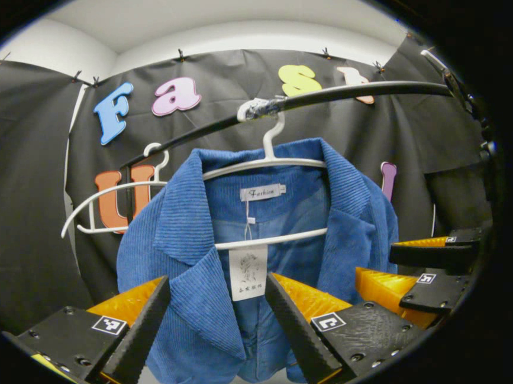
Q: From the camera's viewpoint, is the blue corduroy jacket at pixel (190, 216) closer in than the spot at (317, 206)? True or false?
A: True.
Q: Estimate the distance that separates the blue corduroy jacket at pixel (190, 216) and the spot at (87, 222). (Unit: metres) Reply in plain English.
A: distance from the blue corduroy jacket at pixel (190, 216) to the spot at (87, 222) is roughly 0.762 metres
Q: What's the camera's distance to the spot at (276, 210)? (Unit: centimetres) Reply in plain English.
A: Relative to the camera, the spot at (276, 210) sits at a depth of 20.6 centimetres.
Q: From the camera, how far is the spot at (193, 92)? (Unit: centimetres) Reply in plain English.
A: The distance between the lens and the spot at (193, 92) is 64.4 centimetres.
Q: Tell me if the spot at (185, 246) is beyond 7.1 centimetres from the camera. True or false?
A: True.
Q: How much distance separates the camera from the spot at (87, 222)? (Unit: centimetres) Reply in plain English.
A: The spot at (87, 222) has a depth from the camera of 54.8 centimetres.
